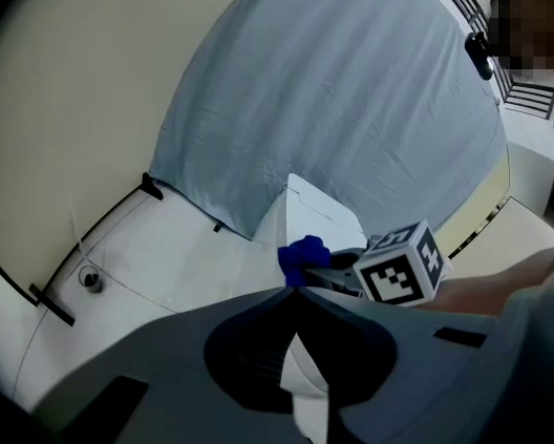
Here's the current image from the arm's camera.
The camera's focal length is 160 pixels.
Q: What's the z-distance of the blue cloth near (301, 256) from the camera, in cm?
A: approx. 27.2 cm
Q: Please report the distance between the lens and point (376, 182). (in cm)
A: approx. 71.5 cm
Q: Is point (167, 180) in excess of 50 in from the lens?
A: no
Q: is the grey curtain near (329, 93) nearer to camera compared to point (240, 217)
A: yes
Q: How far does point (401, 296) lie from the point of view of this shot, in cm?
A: approx. 12.3 cm
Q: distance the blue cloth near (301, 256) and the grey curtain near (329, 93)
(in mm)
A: approx. 674 mm
